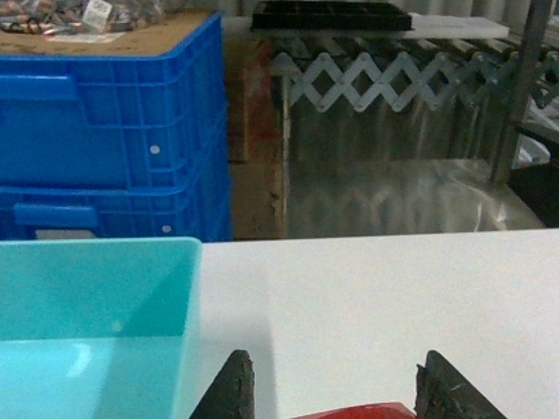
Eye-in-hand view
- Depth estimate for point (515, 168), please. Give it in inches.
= 58.6
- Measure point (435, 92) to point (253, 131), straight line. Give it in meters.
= 0.743
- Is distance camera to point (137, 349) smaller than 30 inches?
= Yes.
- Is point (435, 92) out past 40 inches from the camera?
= Yes.
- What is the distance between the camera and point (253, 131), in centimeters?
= 114.2
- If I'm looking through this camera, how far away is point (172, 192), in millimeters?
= 675
